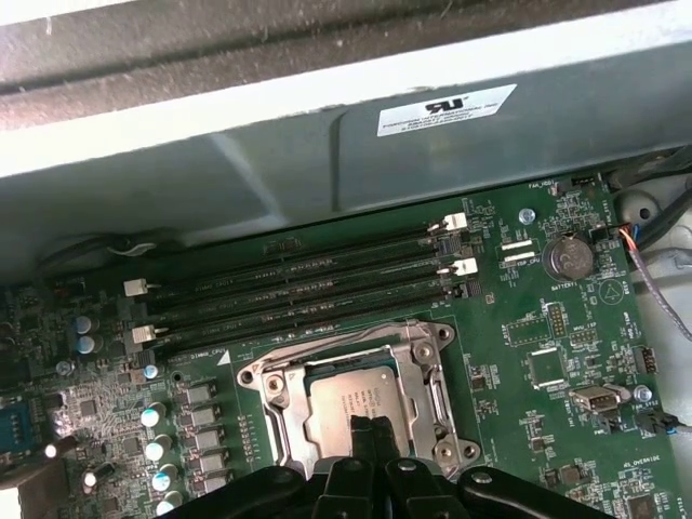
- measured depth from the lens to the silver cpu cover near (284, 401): 8 in
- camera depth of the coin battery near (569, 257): 8 in
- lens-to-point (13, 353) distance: 8 in
